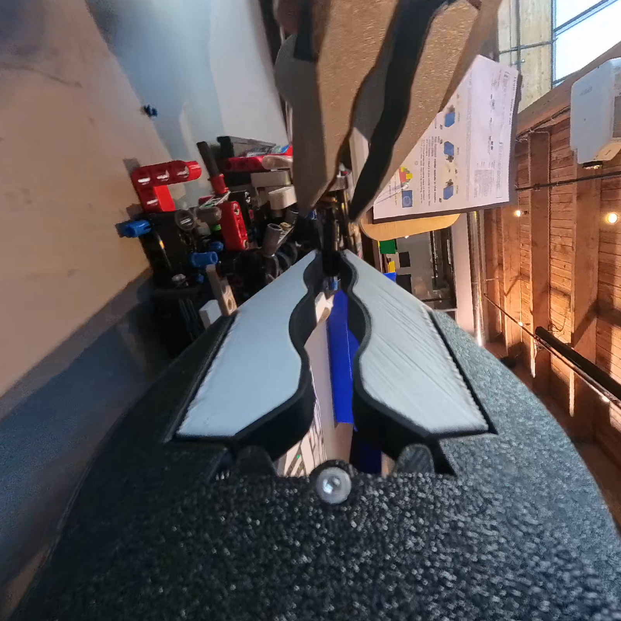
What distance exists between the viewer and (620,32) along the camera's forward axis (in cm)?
376.3

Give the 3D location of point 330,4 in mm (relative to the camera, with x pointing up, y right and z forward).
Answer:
(97, 7, 90)

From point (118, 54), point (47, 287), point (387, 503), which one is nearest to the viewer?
point (387, 503)

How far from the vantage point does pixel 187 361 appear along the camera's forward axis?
0.08 meters

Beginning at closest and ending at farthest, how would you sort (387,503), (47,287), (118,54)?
1. (387,503)
2. (47,287)
3. (118,54)

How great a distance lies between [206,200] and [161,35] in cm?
7.7

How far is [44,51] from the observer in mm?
92

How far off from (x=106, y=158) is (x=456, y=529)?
0.14 meters

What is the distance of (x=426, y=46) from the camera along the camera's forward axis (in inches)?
4.45

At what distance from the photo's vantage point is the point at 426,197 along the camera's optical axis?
57.6 centimetres

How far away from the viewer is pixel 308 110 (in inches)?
4.42

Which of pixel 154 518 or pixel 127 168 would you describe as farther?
pixel 127 168

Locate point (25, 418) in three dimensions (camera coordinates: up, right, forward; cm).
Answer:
(-2.6, -6.9, 8.6)

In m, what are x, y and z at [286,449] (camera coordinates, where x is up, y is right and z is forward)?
(-0.032, -0.005, 0.078)

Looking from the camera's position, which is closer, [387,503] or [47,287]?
[387,503]

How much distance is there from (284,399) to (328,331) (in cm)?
37.9

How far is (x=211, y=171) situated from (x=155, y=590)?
14.0cm

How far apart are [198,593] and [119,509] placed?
0.84 inches

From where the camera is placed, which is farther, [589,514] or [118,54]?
[118,54]

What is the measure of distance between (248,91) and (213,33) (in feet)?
0.17

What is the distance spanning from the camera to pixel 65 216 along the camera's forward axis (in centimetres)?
9.7

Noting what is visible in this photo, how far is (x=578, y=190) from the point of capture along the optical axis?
3629mm

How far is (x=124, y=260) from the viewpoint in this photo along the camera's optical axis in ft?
0.38
